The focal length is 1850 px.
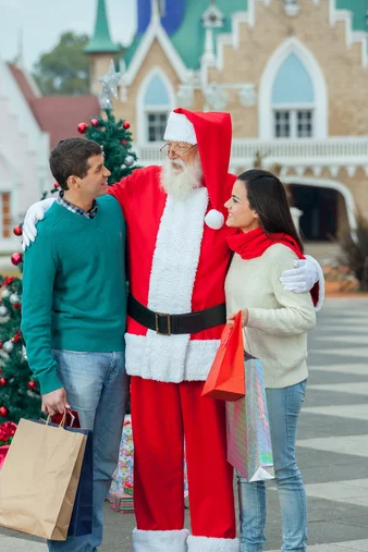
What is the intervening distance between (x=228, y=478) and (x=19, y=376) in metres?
3.16

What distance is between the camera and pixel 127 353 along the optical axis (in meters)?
7.44

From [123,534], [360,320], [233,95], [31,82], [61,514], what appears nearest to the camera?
[61,514]

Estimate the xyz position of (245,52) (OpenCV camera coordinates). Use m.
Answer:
(2.04, -7.40, 61.58)

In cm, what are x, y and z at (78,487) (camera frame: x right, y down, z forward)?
(-40, 80, 705)

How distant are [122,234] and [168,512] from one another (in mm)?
1142

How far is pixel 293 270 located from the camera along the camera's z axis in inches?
278

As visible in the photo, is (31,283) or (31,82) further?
(31,82)

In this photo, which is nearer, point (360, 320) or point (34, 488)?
point (34, 488)

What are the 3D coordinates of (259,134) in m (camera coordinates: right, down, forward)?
(2.51, -4.70, 61.64)

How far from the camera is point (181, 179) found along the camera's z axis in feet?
24.4

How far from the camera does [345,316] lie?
2706 centimetres

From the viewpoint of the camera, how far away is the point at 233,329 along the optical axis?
6.93 meters

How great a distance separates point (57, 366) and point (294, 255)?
103cm

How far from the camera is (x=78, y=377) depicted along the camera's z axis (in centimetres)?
730

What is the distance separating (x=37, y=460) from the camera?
23.0ft

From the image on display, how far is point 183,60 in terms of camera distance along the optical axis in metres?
64.1

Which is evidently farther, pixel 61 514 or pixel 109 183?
pixel 109 183

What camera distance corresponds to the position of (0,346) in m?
10.3

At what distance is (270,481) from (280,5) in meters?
52.3

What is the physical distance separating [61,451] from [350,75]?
183ft

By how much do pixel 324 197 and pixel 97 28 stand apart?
14132mm

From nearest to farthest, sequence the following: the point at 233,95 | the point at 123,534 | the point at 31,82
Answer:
the point at 123,534, the point at 233,95, the point at 31,82
